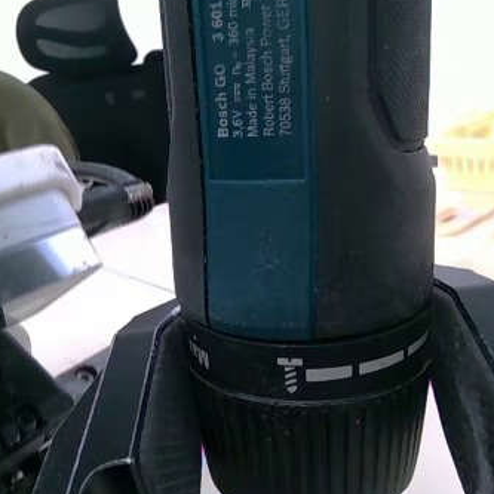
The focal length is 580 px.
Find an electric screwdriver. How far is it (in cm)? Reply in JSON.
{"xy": [295, 18], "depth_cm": 6.2}
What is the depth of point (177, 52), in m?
0.068
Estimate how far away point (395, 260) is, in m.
0.073
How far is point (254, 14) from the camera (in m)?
0.063
